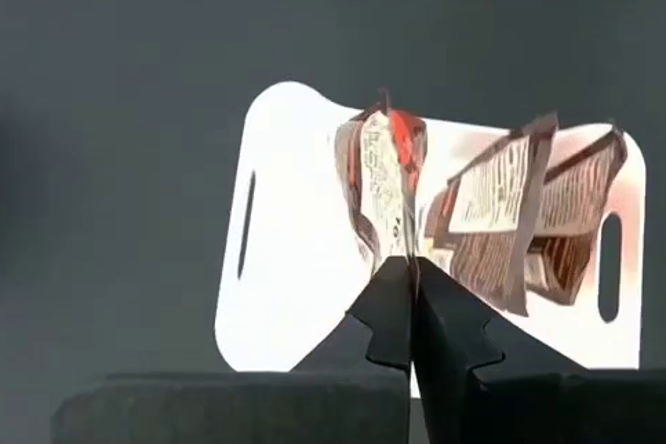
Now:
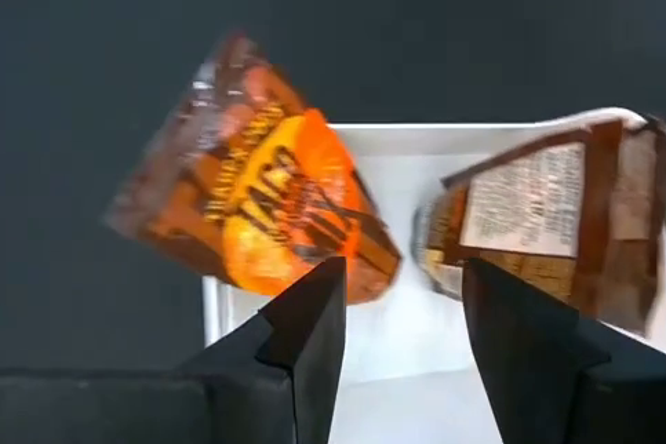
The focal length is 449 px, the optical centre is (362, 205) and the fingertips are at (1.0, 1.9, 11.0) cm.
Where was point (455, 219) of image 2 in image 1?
[446, 210]
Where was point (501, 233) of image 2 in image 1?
[475, 218]
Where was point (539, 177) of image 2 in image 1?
[503, 167]
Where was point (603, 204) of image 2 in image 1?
[538, 187]
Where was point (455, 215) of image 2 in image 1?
[446, 207]
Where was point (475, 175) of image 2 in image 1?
[464, 172]
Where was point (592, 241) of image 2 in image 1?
[528, 217]
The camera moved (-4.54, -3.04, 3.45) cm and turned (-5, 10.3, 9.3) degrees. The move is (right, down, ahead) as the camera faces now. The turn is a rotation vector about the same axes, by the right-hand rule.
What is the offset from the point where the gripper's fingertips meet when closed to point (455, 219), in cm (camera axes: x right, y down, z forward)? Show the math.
Match in image 1: (446, 210)
Lens distortion: small
With the camera's turn undone = (446, 210) rotated by (5, -10.3, -9.3) degrees = (361, 164)
Parallax in x = 361 − 455 = -94 px
Pixels from centre = 361 − 362 = -1 px
Depth = (focal length × move right − pixels from centre × move ahead) / parallax = (449 × (-4.54) − (-1) × 3.45) / (-94) = (-2038.46 − (-3.45)) / (-94) = -2035.01 / (-94) = 21.6 cm
Right of the camera = (x − centre x) × depth / focal length = (455 − 362) × 21.6 / 449 = 4.5 cm
Down from the camera = (y − centre y) × depth / focal length = (219 − 205) × 21.6 / 449 = 0.7 cm
From the fingertips = (right, down, depth) − fingertips = (4.5, 0.7, 21.6) − (1.0, 1.9, 11.0) = (3.5, -1.2, 10.6) cm
If I closed now, would that point be between the fingertips? no
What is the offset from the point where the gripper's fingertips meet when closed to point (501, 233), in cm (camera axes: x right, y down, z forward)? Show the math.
Match in image 1: (475, 218)
Lens distortion: small
With the camera's turn undone = (475, 218) rotated by (5, -10.3, -9.3) degrees = (390, 167)
Parallax in x = 390 − 501 = -111 px
Pixels from centre = 390 − 362 = 28 px
Depth = (focal length × move right − pixels from centre × move ahead) / parallax = (449 × (-4.54) − 28 × 3.45) / (-111) = (-2038.46 − 96.6) / (-111) = -2135.06 / (-111) = 19.2 cm
Right of the camera = (x − centre x) × depth / focal length = (501 − 362) × 19.2 / 449 = 5.9 cm
Down from the camera = (y − centre y) × depth / focal length = (233 − 205) × 19.2 / 449 = 1.2 cm
From the fingertips = (right, down, depth) − fingertips = (5.9, 1.2, 19.2) − (1.0, 1.9, 11.0) = (4.9, -0.7, 8.2) cm
If I closed now, would that point be between the fingertips? no
